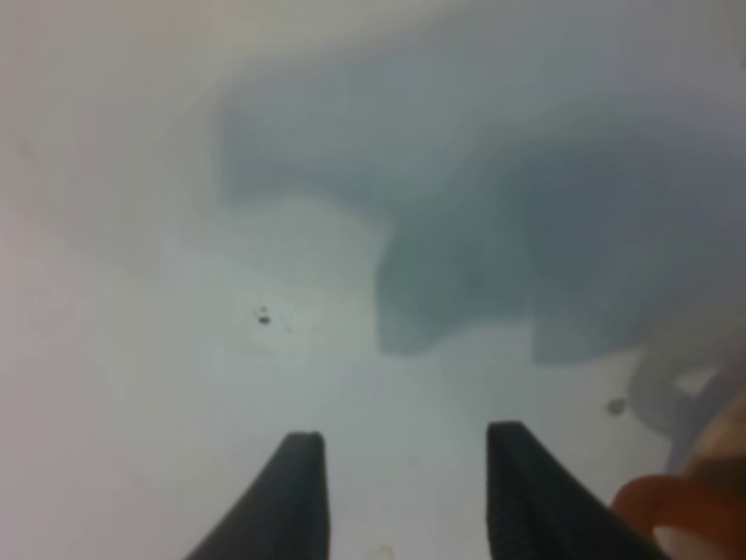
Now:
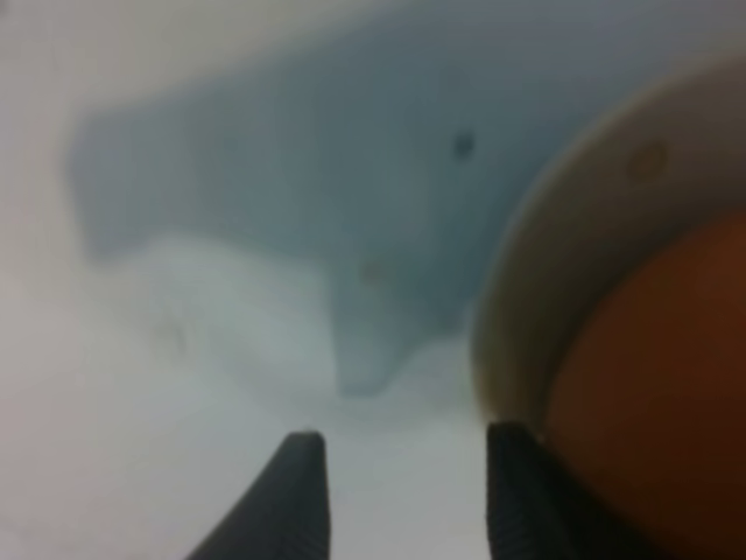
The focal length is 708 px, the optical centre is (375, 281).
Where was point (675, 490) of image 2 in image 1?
on the gripper
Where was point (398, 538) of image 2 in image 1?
out of view
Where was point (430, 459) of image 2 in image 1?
out of view
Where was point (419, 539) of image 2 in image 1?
out of view
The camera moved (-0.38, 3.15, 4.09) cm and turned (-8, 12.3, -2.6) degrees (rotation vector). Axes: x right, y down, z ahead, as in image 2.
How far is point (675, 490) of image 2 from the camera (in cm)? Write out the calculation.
Same point in image 1: it moves with the camera, so can't triangulate
Estimated depth ≈ 9.1 cm
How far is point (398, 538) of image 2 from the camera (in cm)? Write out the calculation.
Same point in image 1: out of view, so can't triangulate
Estimated depth ≈ 16.8 cm
